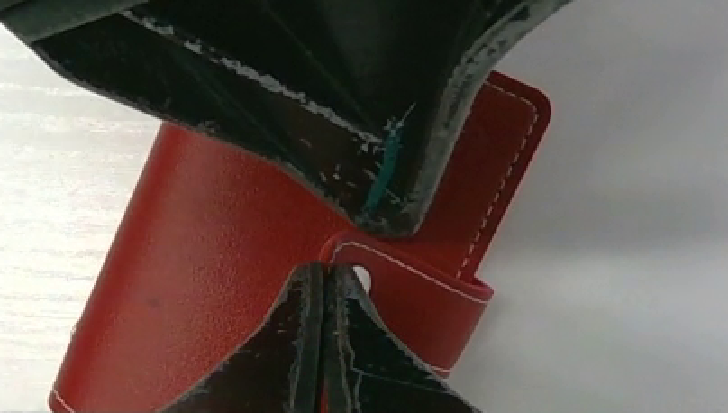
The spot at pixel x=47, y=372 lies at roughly 0.184 meters from the camera.
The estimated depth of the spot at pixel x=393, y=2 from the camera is 0.094 meters.
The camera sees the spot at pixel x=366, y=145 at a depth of 0.129 meters.
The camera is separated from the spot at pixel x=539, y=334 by 0.186 meters.
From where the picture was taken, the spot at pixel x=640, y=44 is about 0.179 meters away.
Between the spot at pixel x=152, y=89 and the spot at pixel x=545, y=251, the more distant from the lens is the spot at pixel x=545, y=251.
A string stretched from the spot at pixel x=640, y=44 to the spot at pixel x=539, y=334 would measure 0.071 meters.
